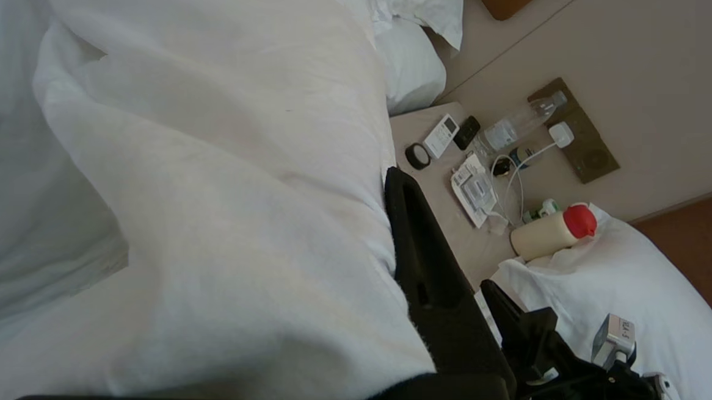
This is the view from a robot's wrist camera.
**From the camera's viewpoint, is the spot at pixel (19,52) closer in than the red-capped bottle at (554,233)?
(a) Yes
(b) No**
a

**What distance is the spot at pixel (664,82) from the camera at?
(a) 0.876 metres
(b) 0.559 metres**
a

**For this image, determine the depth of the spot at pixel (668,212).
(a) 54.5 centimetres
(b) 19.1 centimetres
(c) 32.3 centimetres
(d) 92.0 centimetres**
d

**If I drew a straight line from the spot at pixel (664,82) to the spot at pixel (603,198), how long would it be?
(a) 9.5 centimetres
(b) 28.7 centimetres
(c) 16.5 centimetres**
b

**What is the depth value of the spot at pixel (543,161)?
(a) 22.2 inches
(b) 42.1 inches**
b

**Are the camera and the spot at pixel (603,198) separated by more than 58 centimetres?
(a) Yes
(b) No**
a

